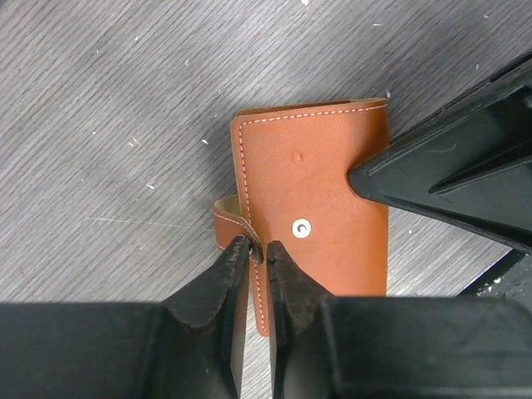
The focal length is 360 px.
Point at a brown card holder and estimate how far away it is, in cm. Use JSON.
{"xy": [299, 145], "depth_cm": 15.0}
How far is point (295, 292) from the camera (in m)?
0.086
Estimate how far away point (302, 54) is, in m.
0.169
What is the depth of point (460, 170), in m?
0.130
